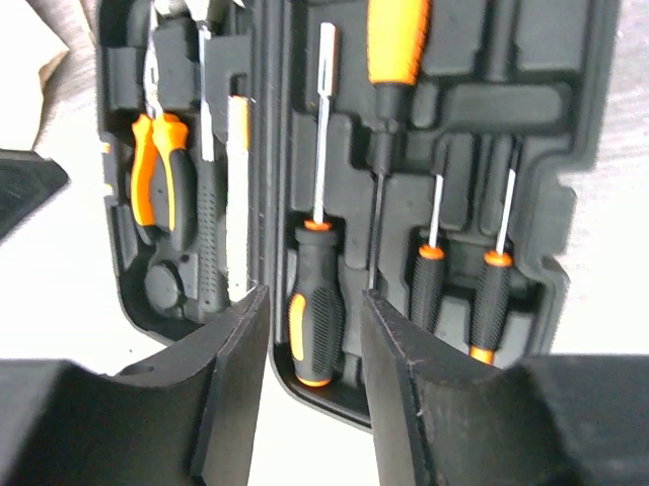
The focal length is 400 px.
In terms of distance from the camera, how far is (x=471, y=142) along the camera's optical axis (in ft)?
0.557

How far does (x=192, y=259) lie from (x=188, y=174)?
59mm

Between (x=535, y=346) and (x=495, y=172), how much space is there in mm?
76

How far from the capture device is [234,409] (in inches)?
3.44

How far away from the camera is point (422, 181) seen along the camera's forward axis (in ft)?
0.603

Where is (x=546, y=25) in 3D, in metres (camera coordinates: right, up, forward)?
(0.085, 0.083, 0.148)

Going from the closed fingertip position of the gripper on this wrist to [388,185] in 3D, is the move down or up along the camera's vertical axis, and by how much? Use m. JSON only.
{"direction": "up", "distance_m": 0.048}

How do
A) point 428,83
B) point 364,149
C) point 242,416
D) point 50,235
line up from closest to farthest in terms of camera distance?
point 242,416 < point 428,83 < point 364,149 < point 50,235

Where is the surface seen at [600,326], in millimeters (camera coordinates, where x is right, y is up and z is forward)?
(130, -36, 181)

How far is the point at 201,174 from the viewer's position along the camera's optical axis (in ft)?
0.841

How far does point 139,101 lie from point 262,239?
0.135 m

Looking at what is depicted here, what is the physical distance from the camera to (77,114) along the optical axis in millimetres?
348

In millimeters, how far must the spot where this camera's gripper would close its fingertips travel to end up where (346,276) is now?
73

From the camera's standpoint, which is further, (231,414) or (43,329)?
(43,329)

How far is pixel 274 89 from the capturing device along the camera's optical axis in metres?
0.205

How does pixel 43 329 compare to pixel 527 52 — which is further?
pixel 43 329

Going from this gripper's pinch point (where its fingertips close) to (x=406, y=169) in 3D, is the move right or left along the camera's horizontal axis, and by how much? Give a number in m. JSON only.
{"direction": "right", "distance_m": 0.044}

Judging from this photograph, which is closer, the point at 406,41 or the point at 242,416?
the point at 242,416

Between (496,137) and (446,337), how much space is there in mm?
94

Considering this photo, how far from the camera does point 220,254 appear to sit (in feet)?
0.872

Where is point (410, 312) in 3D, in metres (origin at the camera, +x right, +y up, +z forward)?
(0.046, -0.033, 0.200)

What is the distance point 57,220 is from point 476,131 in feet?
1.324

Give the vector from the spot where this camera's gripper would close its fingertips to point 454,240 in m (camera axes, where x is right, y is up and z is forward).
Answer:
(0.066, 0.021, 0.038)

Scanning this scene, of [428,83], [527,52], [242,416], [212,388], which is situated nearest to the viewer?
[212,388]

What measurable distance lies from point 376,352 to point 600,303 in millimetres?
138

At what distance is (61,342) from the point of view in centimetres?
44.6

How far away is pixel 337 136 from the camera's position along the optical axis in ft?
0.658
